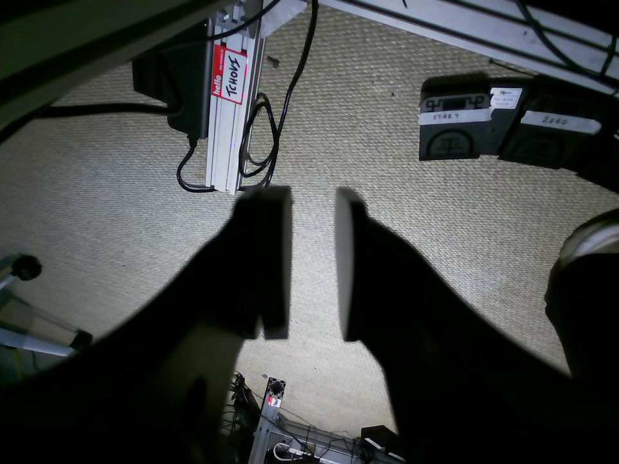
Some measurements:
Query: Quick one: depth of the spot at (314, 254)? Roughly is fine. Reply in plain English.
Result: From the viewpoint of this photo, the spot at (314, 254) is 0.82 m away.
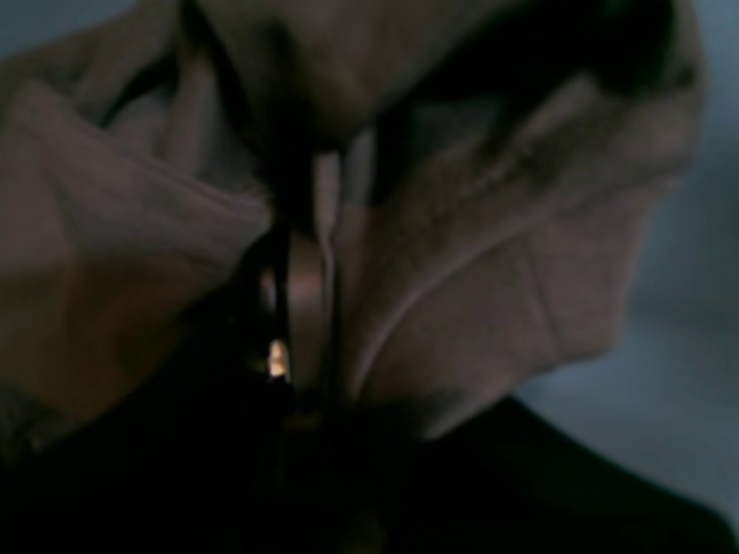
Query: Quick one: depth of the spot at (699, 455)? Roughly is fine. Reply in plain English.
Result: From the viewpoint of this photo, the spot at (699, 455) is 0.11 m away.
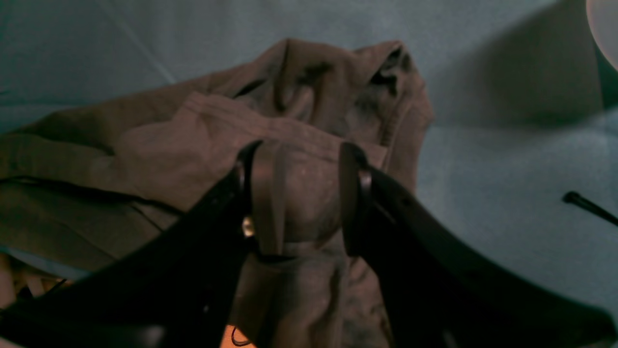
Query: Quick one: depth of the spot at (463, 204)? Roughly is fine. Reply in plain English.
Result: From the viewpoint of this photo, the spot at (463, 204) is 0.18 m away.
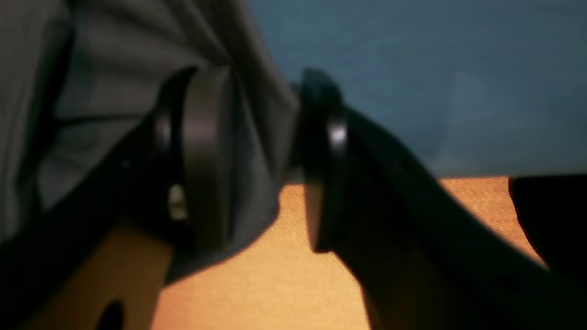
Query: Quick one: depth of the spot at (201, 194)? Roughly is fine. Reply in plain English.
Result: From the viewpoint of this photo, the spot at (201, 194) is 0.09 m away.
